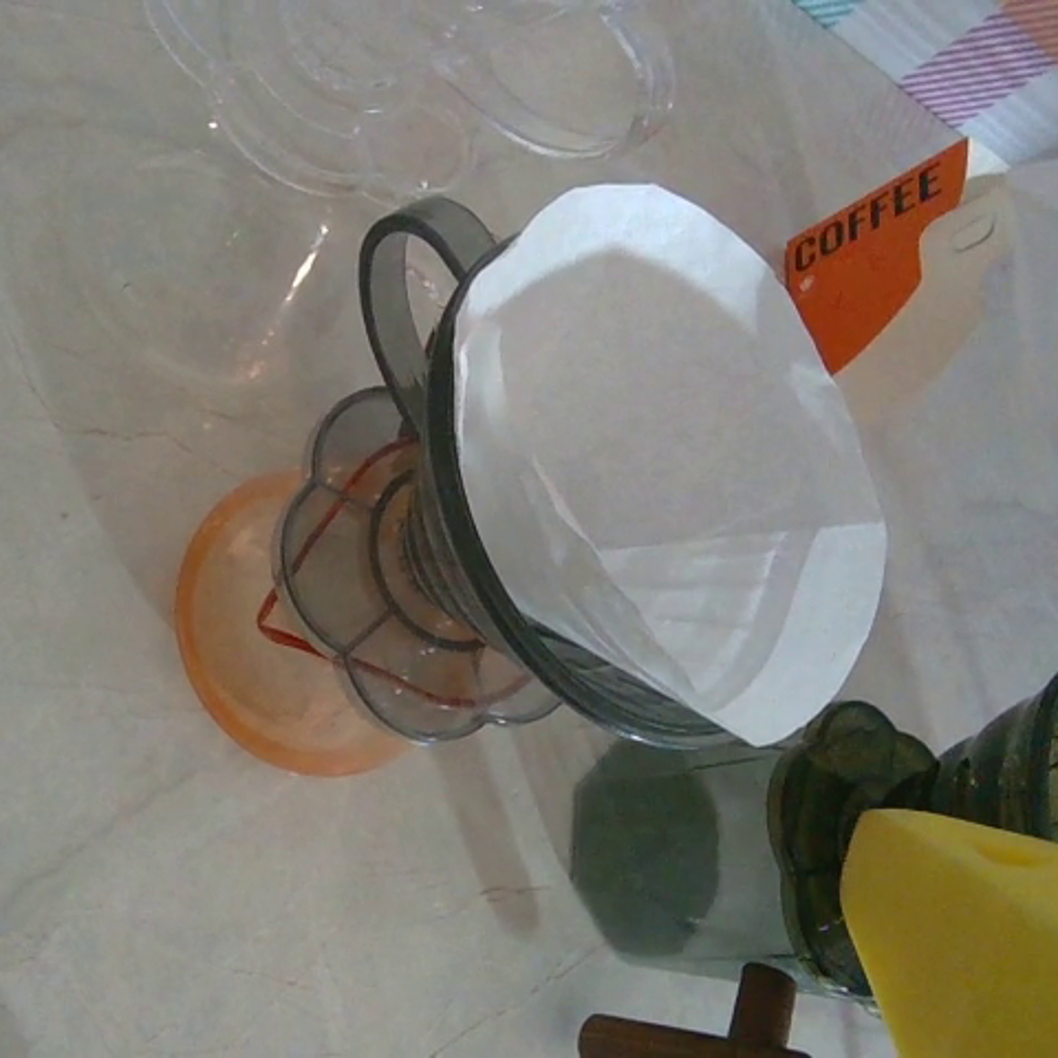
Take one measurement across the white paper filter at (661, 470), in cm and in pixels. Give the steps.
Actual size ≈ 9.9 cm
Edge pixels: (533, 221), (794, 729)
Apparent size = √((794 − 533)² + (729 − 221)²) = 571 px
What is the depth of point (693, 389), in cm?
18.9
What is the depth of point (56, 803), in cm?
24.6
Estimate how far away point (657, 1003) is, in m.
0.340
